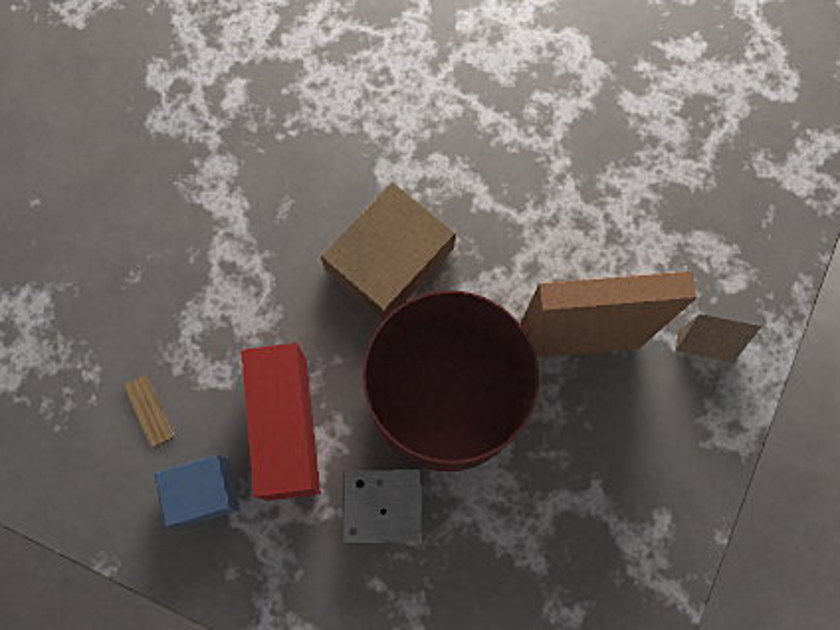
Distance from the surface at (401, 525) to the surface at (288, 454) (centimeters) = 11.2 cm
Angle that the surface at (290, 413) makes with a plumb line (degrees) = 90 deg
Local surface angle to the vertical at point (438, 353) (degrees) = 90 deg
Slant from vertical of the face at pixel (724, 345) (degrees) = 18 deg
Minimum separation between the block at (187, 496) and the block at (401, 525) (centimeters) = 9.5 cm
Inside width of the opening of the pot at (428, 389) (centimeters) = 13.8 cm
